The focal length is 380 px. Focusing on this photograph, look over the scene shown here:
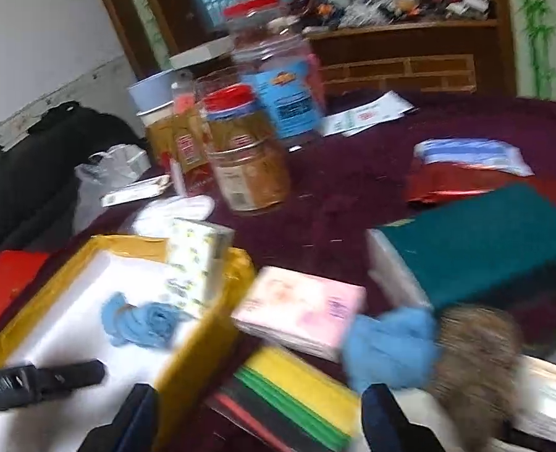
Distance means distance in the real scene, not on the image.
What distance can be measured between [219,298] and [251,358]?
4.9 cm

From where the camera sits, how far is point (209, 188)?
51.0 centimetres

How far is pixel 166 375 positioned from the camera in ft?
0.697

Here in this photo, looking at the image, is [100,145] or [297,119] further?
[100,145]

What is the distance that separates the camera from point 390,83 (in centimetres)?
112.0

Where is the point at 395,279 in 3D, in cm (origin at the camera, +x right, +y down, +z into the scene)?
(7.8, 3.4, 24.1)

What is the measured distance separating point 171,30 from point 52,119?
0.609 metres

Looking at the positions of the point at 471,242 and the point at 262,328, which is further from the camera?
the point at 262,328

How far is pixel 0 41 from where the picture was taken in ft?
3.789

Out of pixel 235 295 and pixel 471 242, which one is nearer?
pixel 471 242

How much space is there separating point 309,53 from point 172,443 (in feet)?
1.744

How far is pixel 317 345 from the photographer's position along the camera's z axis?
0.233 m

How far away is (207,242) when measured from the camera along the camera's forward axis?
0.291 metres

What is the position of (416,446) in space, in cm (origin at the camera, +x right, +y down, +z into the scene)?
(3.4, 5.1, 7.6)

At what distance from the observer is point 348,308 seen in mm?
246

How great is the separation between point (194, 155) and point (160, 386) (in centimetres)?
34.0

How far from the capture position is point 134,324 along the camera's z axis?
287mm
